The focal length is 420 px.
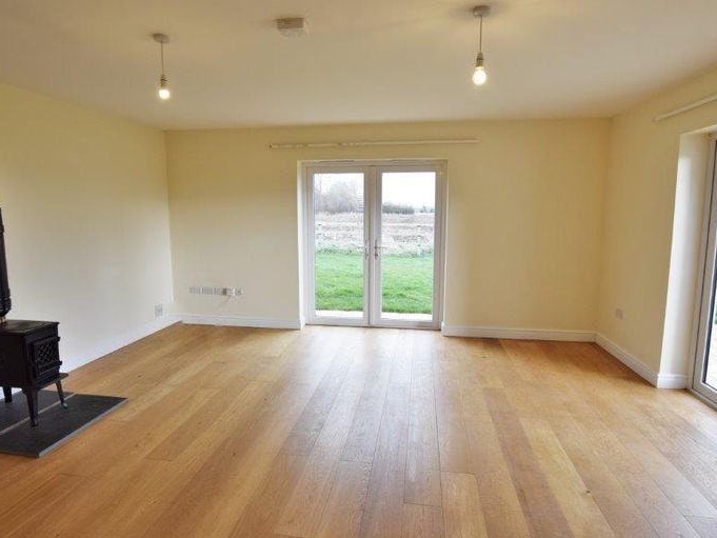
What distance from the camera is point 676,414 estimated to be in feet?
9.86

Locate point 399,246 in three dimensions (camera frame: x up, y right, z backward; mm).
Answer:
(265, 481, -4950)

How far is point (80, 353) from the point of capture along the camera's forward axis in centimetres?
381

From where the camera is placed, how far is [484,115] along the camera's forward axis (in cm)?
425

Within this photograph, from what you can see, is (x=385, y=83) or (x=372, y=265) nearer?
(x=385, y=83)

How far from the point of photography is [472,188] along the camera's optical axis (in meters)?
4.61

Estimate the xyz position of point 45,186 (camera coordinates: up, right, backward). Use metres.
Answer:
(0.69, -2.62, -3.41)

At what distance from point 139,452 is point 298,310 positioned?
2.73 metres

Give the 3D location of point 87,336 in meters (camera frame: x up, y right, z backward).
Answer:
(-0.64, -2.57, -3.89)

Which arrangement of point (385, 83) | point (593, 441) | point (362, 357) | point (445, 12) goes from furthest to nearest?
point (362, 357) > point (385, 83) > point (593, 441) > point (445, 12)

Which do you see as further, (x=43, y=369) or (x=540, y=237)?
(x=540, y=237)

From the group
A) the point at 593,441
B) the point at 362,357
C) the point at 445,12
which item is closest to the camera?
the point at 445,12

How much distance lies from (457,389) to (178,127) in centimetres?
413

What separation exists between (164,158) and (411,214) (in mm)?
3051

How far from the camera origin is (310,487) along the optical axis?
2.16 m

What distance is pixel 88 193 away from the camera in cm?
385

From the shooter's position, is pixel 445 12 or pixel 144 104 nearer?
pixel 445 12

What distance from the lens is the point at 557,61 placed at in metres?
2.73

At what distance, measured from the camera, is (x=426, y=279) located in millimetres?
4994

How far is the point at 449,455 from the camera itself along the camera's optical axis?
2.47m

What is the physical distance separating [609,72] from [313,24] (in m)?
2.13

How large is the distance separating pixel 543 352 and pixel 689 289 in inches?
54.4

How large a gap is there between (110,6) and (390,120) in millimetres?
2950
